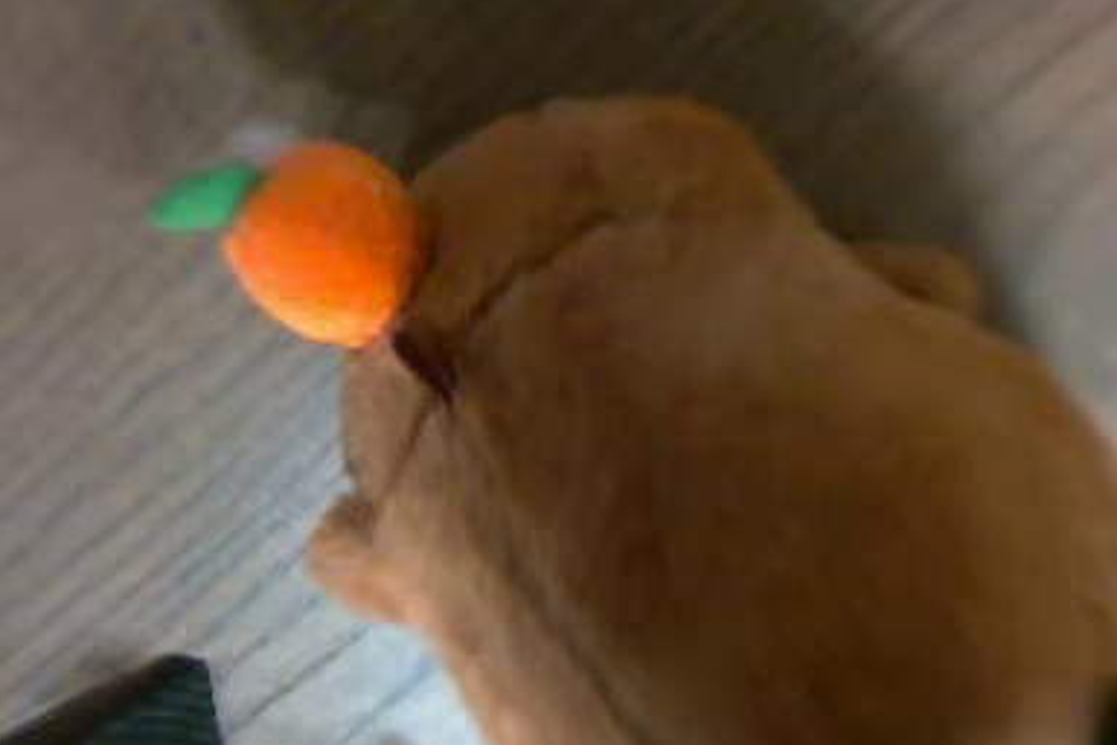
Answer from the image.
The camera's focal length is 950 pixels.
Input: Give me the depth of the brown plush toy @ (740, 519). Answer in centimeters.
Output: 8.6 centimeters
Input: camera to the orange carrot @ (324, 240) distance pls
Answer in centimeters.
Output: 9.2 centimeters
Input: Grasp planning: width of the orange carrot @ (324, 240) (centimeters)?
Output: 2.1 centimeters
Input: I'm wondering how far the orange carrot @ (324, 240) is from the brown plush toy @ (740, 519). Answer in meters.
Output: 0.048 meters
